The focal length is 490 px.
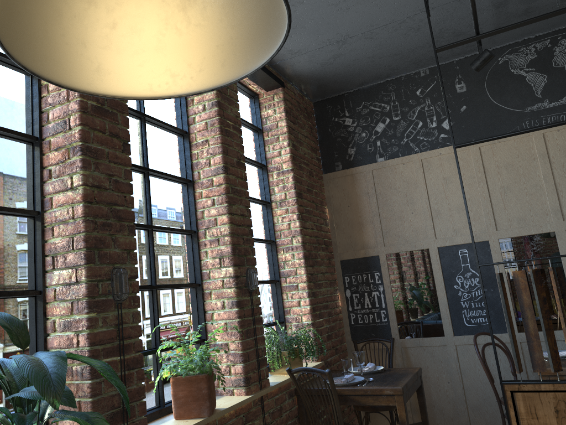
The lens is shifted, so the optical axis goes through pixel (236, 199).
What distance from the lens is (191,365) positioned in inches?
97.6

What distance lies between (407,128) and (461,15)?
1.15 meters

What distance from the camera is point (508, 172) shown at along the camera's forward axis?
163 inches

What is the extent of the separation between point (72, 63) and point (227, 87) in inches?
95.4

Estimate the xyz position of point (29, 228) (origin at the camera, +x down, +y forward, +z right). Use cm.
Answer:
(12, 211, -90)

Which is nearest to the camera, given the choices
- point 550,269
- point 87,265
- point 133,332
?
point 87,265

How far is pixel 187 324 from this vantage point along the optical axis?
298 cm

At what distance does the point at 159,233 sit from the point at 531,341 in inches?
81.0

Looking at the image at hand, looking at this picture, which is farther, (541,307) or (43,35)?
(541,307)

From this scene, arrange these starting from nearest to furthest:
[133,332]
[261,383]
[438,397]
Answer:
[133,332], [261,383], [438,397]

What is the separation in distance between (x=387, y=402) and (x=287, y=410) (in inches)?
25.9

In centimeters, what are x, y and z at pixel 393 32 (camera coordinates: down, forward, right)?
(-133, 388, 125)

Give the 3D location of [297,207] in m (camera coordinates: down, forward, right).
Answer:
(0.07, 4.19, 0.52)

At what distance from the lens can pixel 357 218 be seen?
4.72 metres

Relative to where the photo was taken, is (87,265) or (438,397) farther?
(438,397)

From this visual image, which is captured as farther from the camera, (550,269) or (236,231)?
(236,231)

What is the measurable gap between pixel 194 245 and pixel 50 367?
175cm

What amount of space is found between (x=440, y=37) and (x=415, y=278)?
6.84 ft

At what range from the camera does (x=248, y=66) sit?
107cm

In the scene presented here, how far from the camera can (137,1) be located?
1.12 m

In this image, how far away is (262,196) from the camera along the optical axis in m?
4.28

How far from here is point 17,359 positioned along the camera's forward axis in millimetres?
1451

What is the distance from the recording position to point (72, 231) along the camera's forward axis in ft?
6.68
